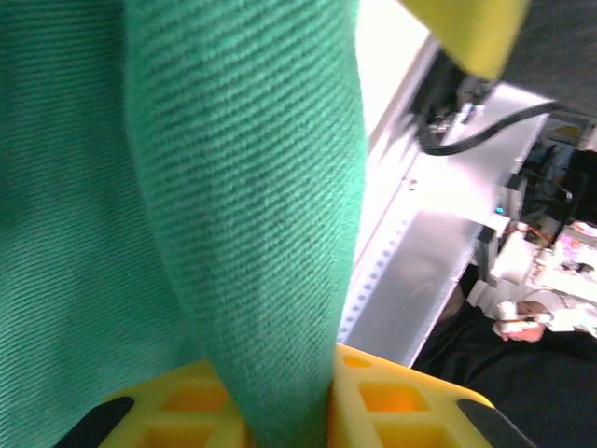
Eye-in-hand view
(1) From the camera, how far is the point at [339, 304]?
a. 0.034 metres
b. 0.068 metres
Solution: b
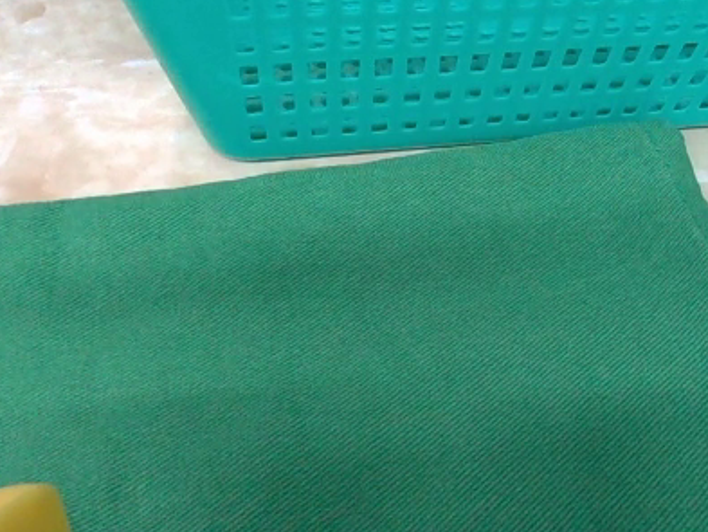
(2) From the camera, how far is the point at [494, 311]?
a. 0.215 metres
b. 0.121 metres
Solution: a
